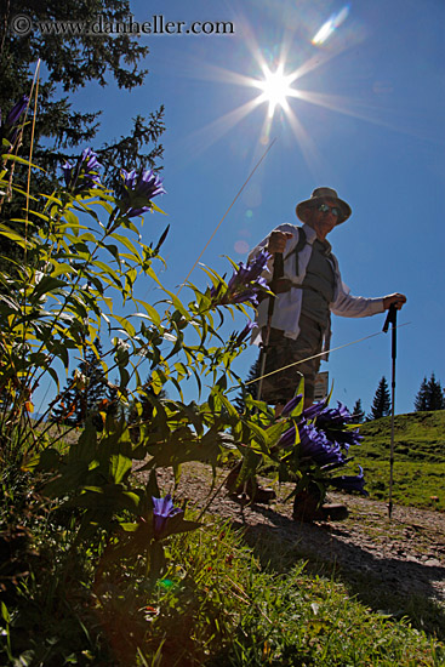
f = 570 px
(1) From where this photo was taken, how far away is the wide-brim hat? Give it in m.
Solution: 3.49 meters, roughly.
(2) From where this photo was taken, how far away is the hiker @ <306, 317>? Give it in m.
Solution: 3.20 meters, roughly.
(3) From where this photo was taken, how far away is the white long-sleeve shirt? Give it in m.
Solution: 3.13 meters, roughly.
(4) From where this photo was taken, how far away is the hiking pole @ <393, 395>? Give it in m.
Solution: 3.27 meters, roughly.
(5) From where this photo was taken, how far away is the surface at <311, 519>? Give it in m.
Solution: 2.43 meters, roughly.
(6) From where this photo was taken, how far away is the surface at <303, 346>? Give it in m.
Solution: 3.15 meters, roughly.
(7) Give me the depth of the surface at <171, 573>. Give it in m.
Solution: Looks like 1.39 meters.
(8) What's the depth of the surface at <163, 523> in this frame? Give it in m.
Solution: About 1.30 meters.
